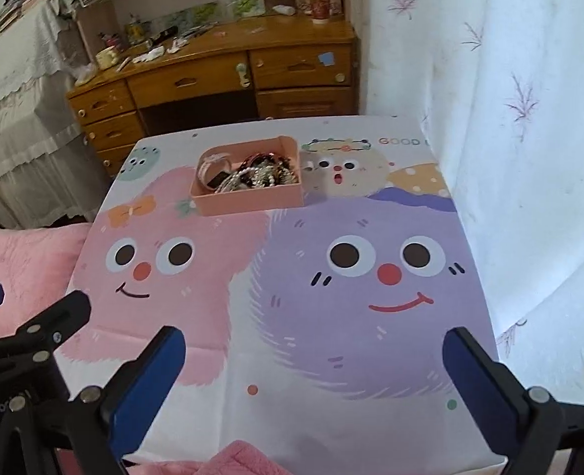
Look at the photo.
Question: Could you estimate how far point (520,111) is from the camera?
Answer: It's roughly 0.211 m from the lens.

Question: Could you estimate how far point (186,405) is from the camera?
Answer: Looks like 0.316 m.

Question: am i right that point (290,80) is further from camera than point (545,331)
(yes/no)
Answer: yes

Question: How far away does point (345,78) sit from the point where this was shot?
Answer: That's 0.924 m.

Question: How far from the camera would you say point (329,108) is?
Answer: Point (329,108) sits about 1.028 m away.

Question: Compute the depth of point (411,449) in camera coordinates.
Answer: That's 0.257 m.

